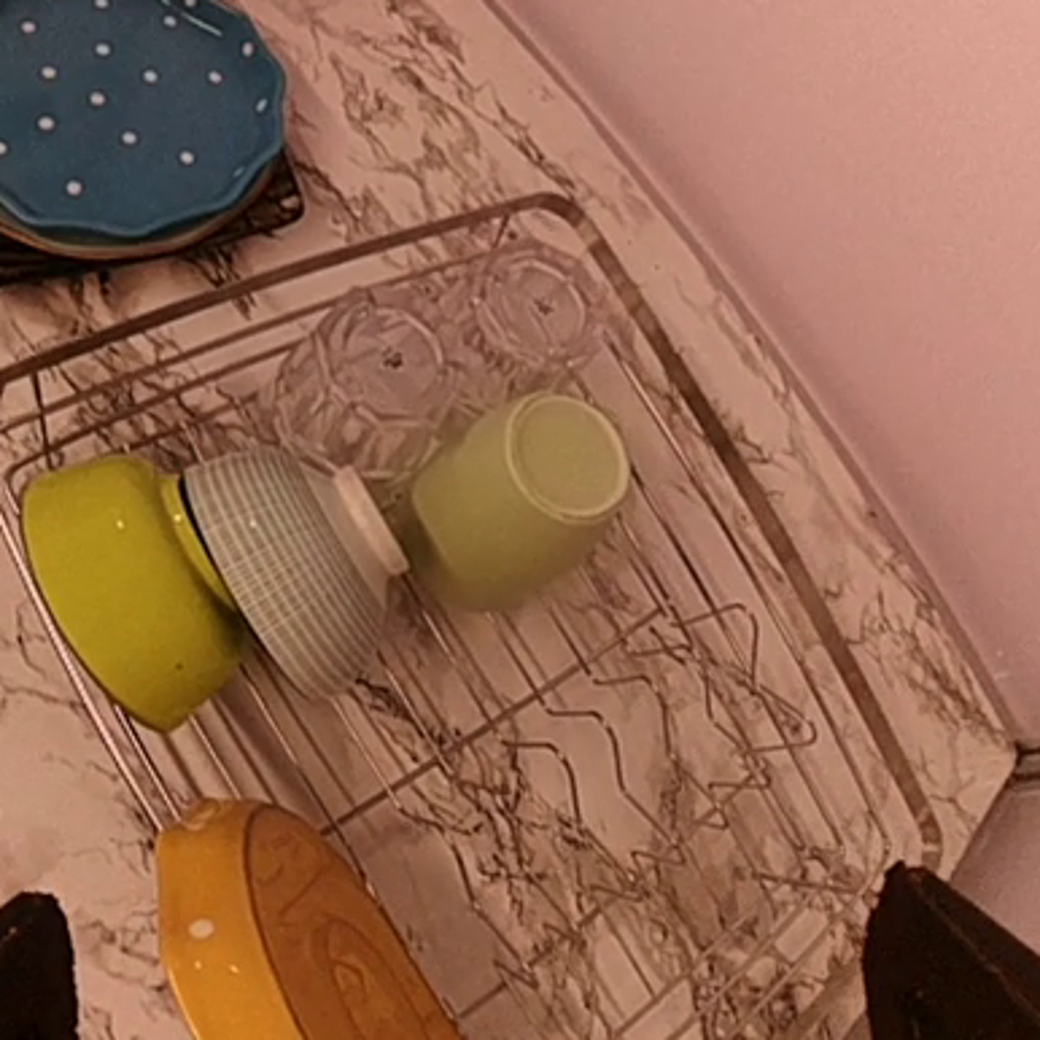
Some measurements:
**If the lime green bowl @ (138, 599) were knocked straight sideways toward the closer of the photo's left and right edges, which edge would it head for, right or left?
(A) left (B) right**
A

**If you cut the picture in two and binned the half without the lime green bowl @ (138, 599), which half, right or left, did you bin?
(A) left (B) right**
B

